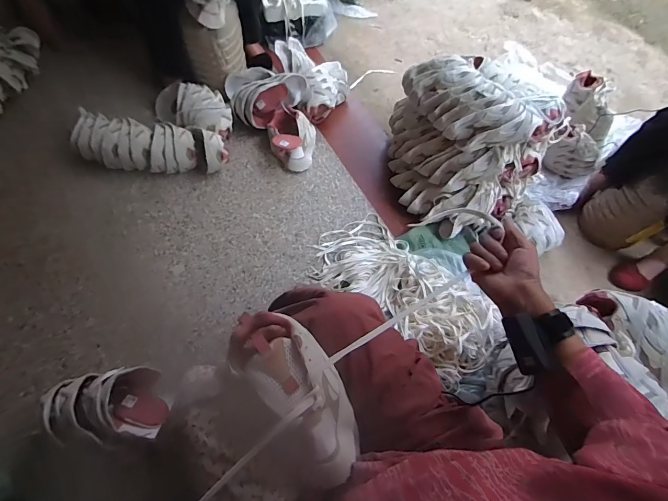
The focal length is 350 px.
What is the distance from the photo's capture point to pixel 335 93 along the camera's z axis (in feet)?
4.205

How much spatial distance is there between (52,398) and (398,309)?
841mm

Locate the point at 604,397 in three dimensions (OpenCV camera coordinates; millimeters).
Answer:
(301, 164, 394)

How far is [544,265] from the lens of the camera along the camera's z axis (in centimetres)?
111.4

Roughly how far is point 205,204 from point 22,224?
0.550m

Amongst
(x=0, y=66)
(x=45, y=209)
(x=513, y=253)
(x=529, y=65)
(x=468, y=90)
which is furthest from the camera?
(x=529, y=65)

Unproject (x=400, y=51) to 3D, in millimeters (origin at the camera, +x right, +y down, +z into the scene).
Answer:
(317, -944, 1680)

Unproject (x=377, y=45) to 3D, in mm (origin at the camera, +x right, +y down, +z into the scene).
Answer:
(204, -968, 1670)

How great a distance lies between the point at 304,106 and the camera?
4.069ft

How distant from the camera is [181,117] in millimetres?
1202

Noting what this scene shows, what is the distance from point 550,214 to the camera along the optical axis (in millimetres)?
1102

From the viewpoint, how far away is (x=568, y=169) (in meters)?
1.370

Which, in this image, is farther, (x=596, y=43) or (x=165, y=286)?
(x=596, y=43)

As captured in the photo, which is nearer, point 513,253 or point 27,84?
point 513,253

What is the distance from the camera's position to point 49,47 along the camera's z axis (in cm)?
134.7

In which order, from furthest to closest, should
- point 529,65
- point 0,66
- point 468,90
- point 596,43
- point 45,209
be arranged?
point 596,43 → point 529,65 → point 0,66 → point 45,209 → point 468,90

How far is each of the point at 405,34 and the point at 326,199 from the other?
114.7 cm

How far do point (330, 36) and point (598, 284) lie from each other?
4.787ft

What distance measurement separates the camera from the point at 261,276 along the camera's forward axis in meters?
1.041

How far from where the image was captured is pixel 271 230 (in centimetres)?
111.3

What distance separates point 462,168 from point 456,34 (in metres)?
1.224

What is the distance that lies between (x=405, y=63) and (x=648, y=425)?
162.0 cm

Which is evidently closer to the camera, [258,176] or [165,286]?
[165,286]
